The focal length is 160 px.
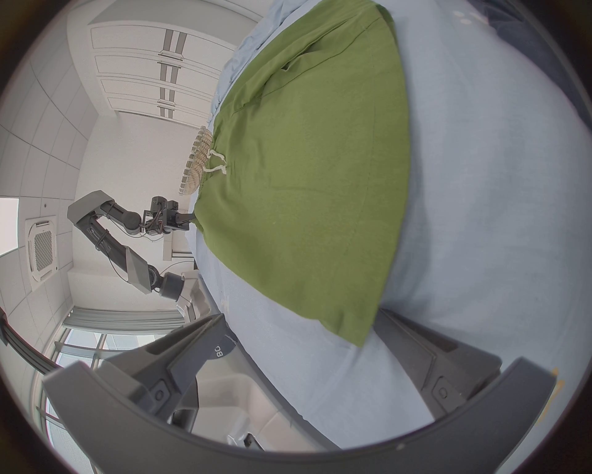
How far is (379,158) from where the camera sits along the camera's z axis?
0.245 feet

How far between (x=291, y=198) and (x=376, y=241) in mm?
77

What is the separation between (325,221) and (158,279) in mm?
523

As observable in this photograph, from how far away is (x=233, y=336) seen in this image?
0.748 feet

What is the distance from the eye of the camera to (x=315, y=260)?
103mm

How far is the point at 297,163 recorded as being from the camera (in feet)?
0.415

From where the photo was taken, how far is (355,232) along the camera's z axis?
85 millimetres

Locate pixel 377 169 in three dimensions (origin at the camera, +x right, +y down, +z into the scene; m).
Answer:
(0.044, -0.036, 0.075)

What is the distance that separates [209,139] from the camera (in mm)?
468

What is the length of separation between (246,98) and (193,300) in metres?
0.479

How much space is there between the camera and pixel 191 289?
410mm

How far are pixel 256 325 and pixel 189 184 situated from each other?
1.732 ft

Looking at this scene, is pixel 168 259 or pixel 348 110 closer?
pixel 348 110

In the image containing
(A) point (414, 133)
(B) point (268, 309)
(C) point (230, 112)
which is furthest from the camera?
(C) point (230, 112)

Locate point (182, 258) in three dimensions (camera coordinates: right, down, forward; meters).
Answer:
(-2.396, 0.451, 2.946)

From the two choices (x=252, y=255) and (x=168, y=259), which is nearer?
(x=252, y=255)

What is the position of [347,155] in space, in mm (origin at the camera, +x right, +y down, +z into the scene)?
(33, -51, 90)

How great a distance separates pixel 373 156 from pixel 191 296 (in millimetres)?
518

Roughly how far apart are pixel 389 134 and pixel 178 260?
12.607 ft

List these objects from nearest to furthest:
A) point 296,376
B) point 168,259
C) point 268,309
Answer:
point 296,376
point 268,309
point 168,259

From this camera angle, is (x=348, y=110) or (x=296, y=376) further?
(x=296, y=376)

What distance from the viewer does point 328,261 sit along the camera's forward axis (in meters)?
0.096

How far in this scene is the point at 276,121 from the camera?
0.165 metres
